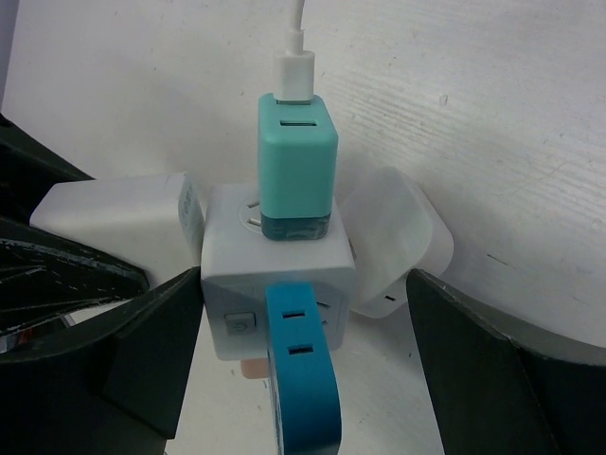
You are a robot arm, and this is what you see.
- If the lens is focused on the rounded white plug at pixel column 393, row 237, should I tell the photographer to turn the focus nearer or farther to sharpen the blue plug at pixel column 300, row 379?
(A) farther
(B) nearer
- (B) nearer
- With a horizontal ruler's zero at the left edge of the photo, which has the smaller reading, the blue plug at pixel column 300, row 379 or the rounded white plug at pixel column 393, row 237?
(A) the rounded white plug
(B) the blue plug
- (B) the blue plug
- If this image were shown on a transparent display and viewed from its front, is the teal plug at pixel column 296, row 161 to the right or left of the rounded white plug at pixel column 393, row 237?
(A) left
(B) right
- (A) left
- Which fits the blank to make this false, farther from or closer to: 'the blue plug at pixel column 300, row 379 is ___ the camera than the rounded white plug at pixel column 393, row 237'?
(A) farther from
(B) closer to
- (A) farther from
